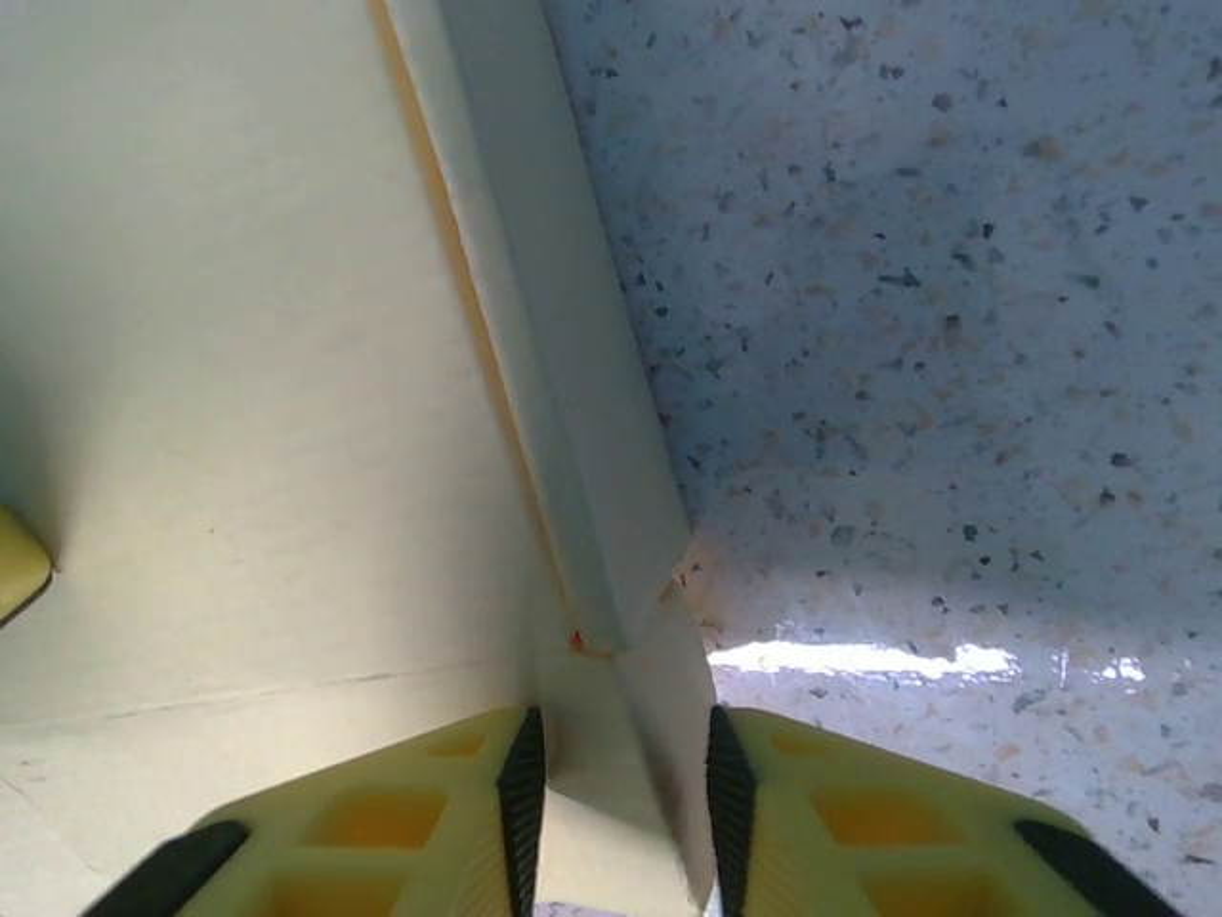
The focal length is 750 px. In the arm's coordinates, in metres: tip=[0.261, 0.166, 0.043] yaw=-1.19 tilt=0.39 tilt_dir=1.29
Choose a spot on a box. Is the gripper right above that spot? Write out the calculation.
Box: pixel (621, 765)
Spot straight below the gripper: (632, 729)
Offset right in the picture ≈ -0.001 m
Offset up in the picture ≈ -0.006 m
Picture right, in the arm's axes = (cos(yaw), sin(yaw)) = (cos(-1.19), sin(-1.19)) = (0.372, -0.928)
Picture up, in the arm's axes = (-sin(yaw), cos(yaw)) = (0.928, 0.372)
Move = offset right × picture right + offset up × picture up = -0.001 × (0.372, -0.928) + (-0.006) × (0.928, 0.372) = (-0.006, -0.001) m
Goal = tip + move = (0.261, 0.166) + (-0.006, -0.001) = (0.255, 0.165) m
Length of the move = √((-0.006)² + (-0.001)²) = 0.006 m
Lined up (within 0.02 m)? 0.006 < 0.02, so yes
